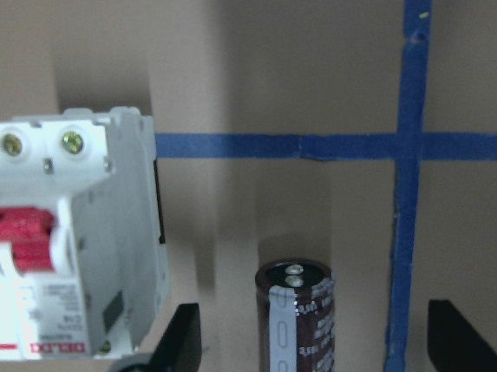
The separation between the fingertips and the white circuit breaker near (85, 285) measures 89 mm.
In the camera picture, the vertical way to aim at the capacitor near (293, 287) is up.
Relative to the jaws, the side-to-side position of the capacitor near (293, 287) is 7 mm to the left.
